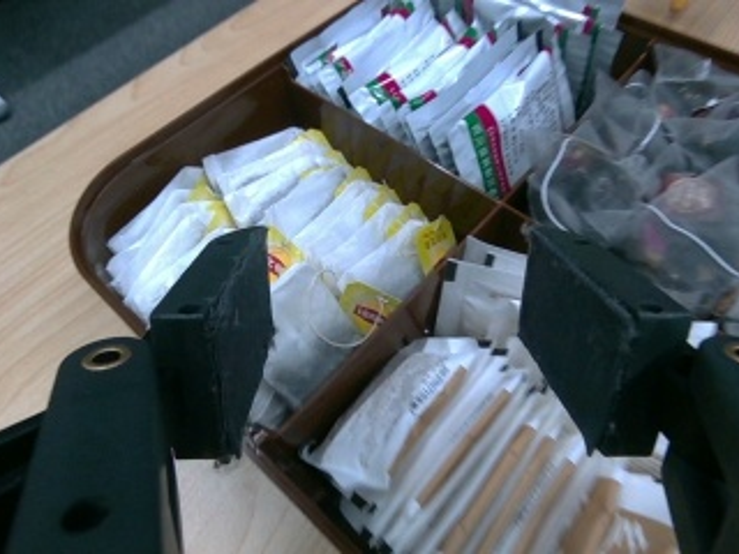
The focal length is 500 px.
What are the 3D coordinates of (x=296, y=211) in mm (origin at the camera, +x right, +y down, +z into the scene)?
(-31, -28, 214)

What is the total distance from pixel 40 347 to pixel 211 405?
19.6cm

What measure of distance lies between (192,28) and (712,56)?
5.467 feet

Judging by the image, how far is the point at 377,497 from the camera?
5.71 inches

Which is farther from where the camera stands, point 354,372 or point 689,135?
point 689,135

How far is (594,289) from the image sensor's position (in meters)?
0.085

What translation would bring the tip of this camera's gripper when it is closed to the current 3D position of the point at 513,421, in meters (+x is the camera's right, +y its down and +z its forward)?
(0.034, 0.041, 0.039)

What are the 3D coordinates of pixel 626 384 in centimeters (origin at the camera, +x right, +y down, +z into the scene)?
(4.0, 1.7, 7.8)

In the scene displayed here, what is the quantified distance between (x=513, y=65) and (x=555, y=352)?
164 mm

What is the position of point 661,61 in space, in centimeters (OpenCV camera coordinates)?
(13.0, -9.6, 22.3)

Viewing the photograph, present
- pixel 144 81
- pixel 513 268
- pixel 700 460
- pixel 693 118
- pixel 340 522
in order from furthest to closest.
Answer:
pixel 144 81 > pixel 693 118 > pixel 513 268 > pixel 340 522 > pixel 700 460

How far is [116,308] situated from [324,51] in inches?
6.14

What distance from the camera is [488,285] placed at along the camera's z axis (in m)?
0.182

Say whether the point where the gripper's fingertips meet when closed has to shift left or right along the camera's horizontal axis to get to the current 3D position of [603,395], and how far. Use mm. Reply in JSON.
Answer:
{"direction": "right", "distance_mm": 29}

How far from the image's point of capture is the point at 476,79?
21.4cm

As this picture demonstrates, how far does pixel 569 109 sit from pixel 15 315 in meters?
0.283

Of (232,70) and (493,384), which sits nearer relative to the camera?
(493,384)

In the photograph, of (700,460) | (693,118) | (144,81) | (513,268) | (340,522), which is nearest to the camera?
(700,460)

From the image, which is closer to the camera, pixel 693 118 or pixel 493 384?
pixel 493 384

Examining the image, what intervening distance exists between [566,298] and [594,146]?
0.116m

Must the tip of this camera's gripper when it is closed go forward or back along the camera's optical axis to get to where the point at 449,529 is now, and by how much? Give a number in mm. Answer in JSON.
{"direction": "forward", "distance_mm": 25}

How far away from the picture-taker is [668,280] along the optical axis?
16.3 cm

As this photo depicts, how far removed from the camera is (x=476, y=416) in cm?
15.2

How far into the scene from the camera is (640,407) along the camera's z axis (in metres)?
0.080

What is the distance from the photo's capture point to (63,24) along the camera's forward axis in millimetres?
1616

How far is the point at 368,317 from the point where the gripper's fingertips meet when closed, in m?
0.082

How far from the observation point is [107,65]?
1.486 metres
